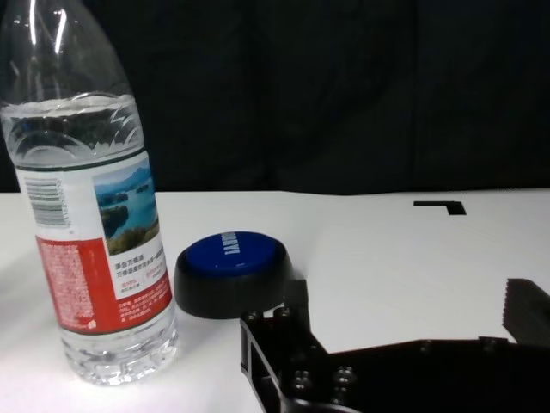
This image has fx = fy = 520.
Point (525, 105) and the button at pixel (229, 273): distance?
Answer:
35.4 cm.
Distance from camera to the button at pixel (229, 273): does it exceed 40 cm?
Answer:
No.
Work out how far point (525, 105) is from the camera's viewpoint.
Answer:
51.4 cm.
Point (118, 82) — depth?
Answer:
25.3 cm.
